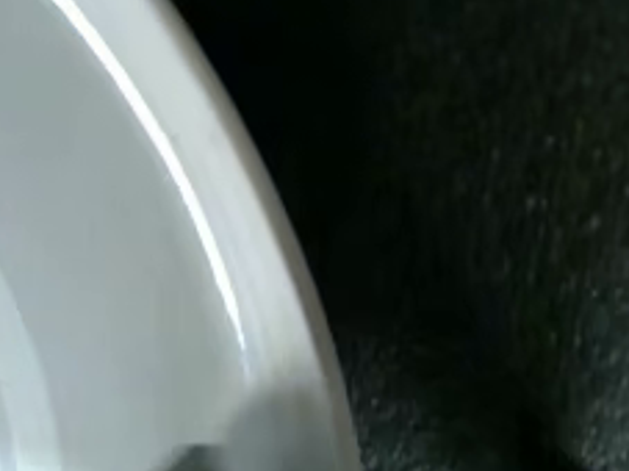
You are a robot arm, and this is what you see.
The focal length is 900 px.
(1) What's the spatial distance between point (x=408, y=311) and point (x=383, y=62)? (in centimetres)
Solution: 2.5
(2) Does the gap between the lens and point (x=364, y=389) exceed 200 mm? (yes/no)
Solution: No
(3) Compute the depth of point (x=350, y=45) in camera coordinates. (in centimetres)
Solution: 8.5
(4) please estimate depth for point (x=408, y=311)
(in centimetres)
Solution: 9.2
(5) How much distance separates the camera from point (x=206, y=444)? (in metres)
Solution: 0.095
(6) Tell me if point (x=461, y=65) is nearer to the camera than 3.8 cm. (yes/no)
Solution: No
